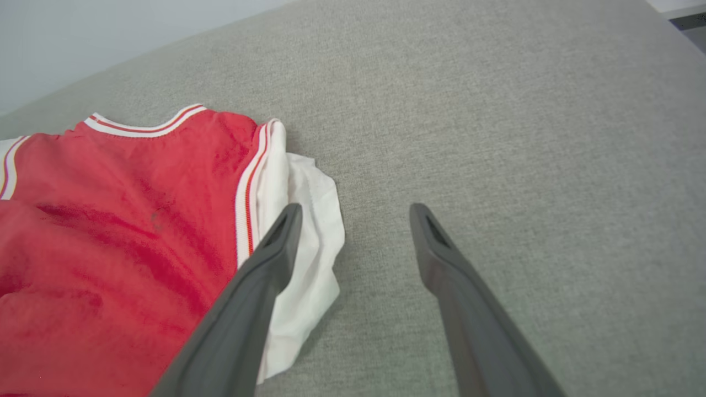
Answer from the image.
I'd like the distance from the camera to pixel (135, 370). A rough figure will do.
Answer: 14 centimeters
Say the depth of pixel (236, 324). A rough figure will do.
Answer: 6 centimeters
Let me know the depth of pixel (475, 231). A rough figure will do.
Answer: 15 centimeters
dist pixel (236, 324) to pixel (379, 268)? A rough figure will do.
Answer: 10 centimeters
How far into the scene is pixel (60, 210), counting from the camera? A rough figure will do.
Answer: 19 centimeters
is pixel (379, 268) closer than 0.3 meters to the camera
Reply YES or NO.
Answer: YES
